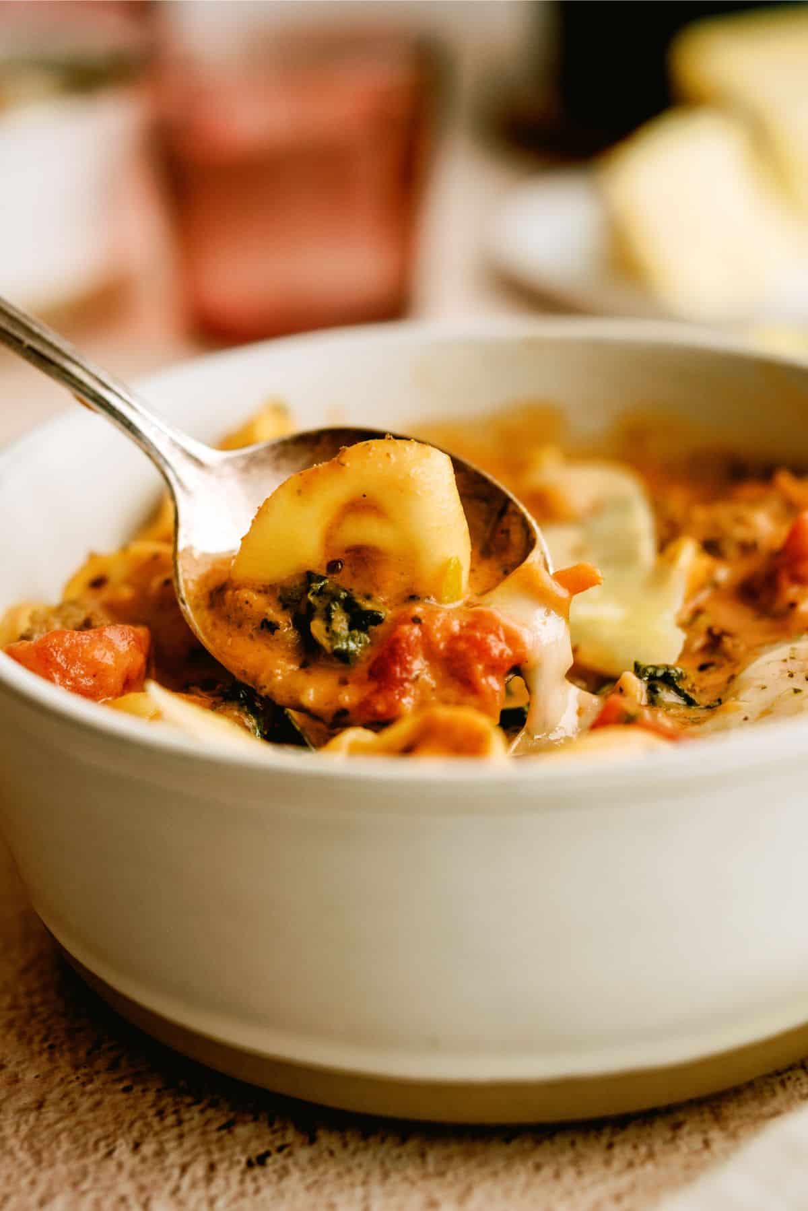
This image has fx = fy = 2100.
> Tell me the distance from the viewpoint to the tomato chunk @ 444,661.
Roughly 30.0 cm.
> Not the pixel distance, the real one: how far is the bread slice @ 698,215 from the tomato chunk @ 444,661?
approx 27.1 cm
> The bread slice @ 698,215 is how far from the camera?
About 53.9 cm from the camera.
> Of the spot at 207,809 and the blurred pink glass, which is a longer way from the camera?
The farther one is the blurred pink glass.
> Which one is farther, camera-wise: the spot at 303,1008 or the spot at 75,74?
The spot at 75,74 is the more distant one.
> Please report the distance between the lens and the spot at 668,202.
The camera is 53.4 cm from the spot at 668,202.
> Checking: how far is the blurred pink glass @ 297,182 from the spot at 303,1008?
I'd say 31.5 cm.
> Now find how far the spot at 668,202 is from the spot at 207,809.
Somewhere around 32.4 cm.
